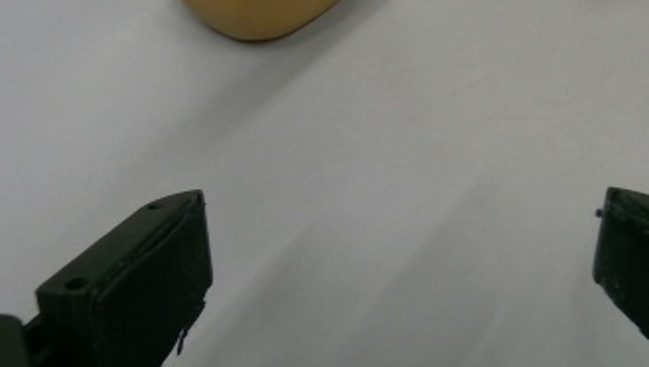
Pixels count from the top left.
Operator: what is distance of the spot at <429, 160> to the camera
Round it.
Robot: Around 14 cm
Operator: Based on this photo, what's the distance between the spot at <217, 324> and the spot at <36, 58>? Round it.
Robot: Around 13 cm
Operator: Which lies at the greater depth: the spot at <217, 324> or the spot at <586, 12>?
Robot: The spot at <586, 12>
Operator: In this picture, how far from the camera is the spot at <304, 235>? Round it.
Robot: Around 13 cm
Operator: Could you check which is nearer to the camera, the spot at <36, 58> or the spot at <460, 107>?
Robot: The spot at <460, 107>
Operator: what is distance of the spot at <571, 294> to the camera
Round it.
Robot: Around 12 cm
